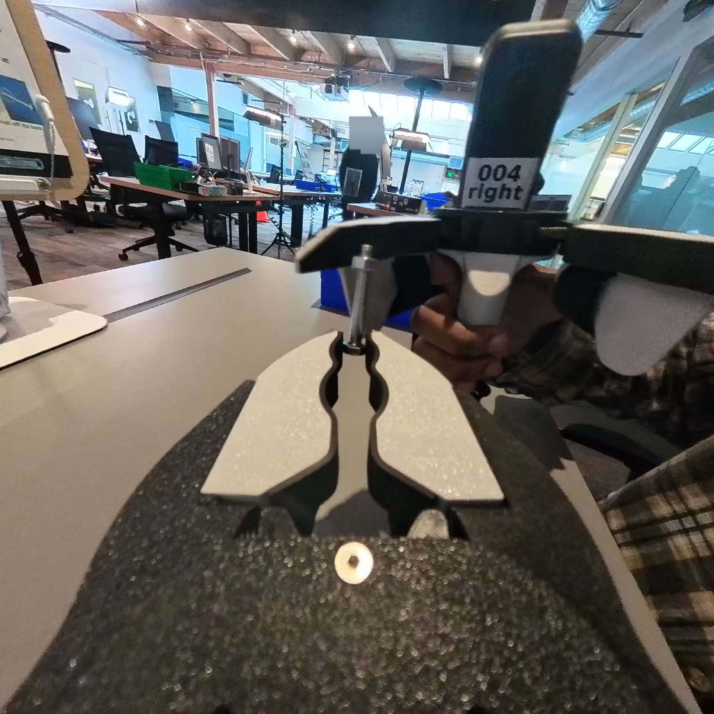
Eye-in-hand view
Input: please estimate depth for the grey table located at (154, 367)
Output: roughly 0.331 meters
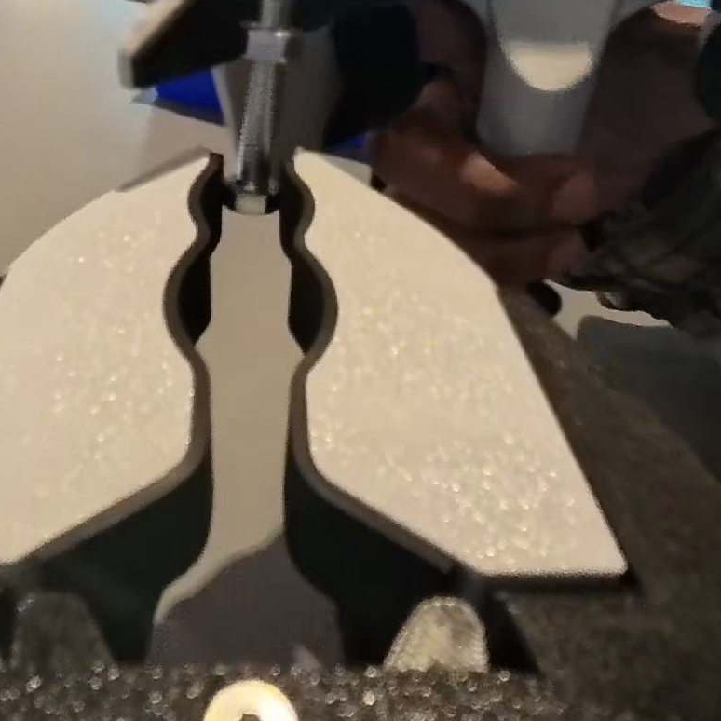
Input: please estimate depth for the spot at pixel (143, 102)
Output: roughly 0.515 meters
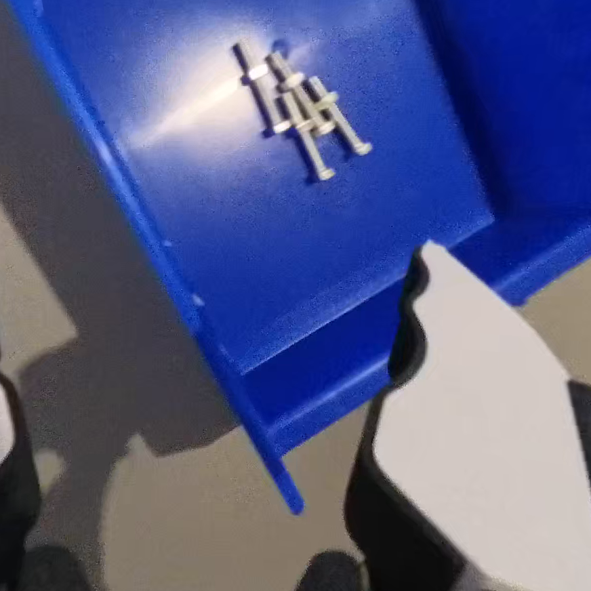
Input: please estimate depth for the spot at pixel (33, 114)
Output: roughly 0.216 meters
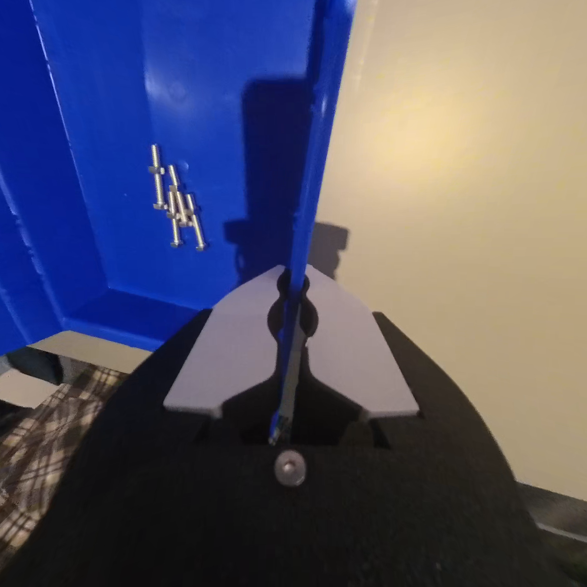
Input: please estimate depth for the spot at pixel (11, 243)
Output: roughly 0.176 meters
